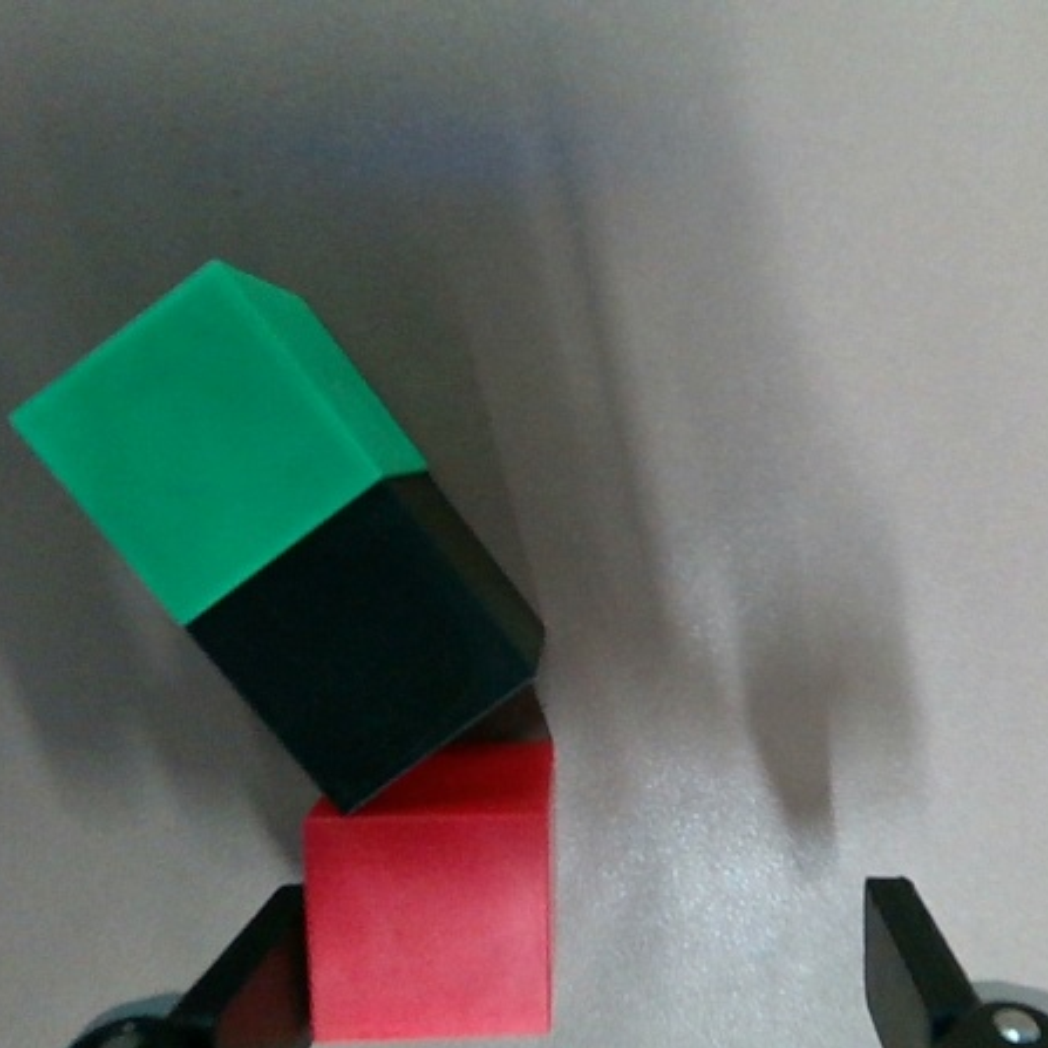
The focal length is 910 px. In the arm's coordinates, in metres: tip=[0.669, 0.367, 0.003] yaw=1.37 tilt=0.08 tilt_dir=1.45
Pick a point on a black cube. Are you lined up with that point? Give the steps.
Black cube: at (371, 645)
Spot straight below the gripper: (597, 890)
Offset right in the image: about -0.030 m
Offset up in the image: about 0.054 m
Image right, in the arm's axes = (cos(yaw), sin(yaw)) = (cos(1.37), sin(1.37)) = (0.199, 0.980)
Image up, in the arm's axes = (-sin(yaw), cos(yaw)) = (-0.980, 0.199)
Move = offset right * image right + offset up * image up = -0.030 * (0.199, 0.980) + 0.054 * (-0.980, 0.199) = (-0.059, -0.019) m
Target = tip + move = (0.669, 0.367) + (-0.059, -0.019) = (0.610, 0.348) m
Length of the move = sqrt((-0.059)^2 + (-0.019)^2) = 0.062 m
Lined up (within 0.02 m)? 0.062 >= 0.02, so no
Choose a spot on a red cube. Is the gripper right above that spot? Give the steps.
Red cube: at (430, 917)
Spot straight below the gripper: (597, 890)
Offset right in the image: about -0.025 m
Offset up in the image: about 0.013 m (as if seen from straight overhead; perspective puts the point's pixel below the landing spot)
Image right, in the arm's axes = (cos(yaw), sin(yaw)) = (cos(1.37), sin(1.37)) = (0.199, 0.980)
Image up, in the arm's axes = (-sin(yaw), cos(yaw)) = (-0.980, 0.199)
Move = offset right * image right + offset up * image up = -0.025 * (0.199, 0.980) + 0.013 * (-0.980, 0.199) = (-0.018, -0.022) m
Target = tip + move = (0.669, 0.367) + (-0.018, -0.022) = (0.651, 0.345) m
Length of the move = sqrt((-0.018)^2 + (-0.022)^2) = 0.028 m
Lined up (within 0.02 m)? 0.028 >= 0.02, so no
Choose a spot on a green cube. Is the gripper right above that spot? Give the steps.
Green cube: at (207, 448)
Spot straight below the gripper: (597, 890)
Offset right in the image: about -0.050 m
Offset up in the image: about 0.081 m
Image right, in the arm's axes = (cos(yaw), sin(yaw)) = (cos(1.37), sin(1.37)) = (0.199, 0.980)
Image up, in the arm's axes = (-sin(yaw), cos(yaw)) = (-0.980, 0.199)
Move = offset right * image right + offset up * image up = -0.050 * (0.199, 0.980) + 0.081 * (-0.980, 0.199) = (-0.089, -0.033) m
Target = tip + move = (0.669, 0.367) + (-0.089, -0.033) = (0.580, 0.334) m
Length of the move = sqrt((-0.089)^2 + (-0.033)^2) = 0.095 m
Lined up (within 0.02 m)? 0.095 >= 0.02, so no
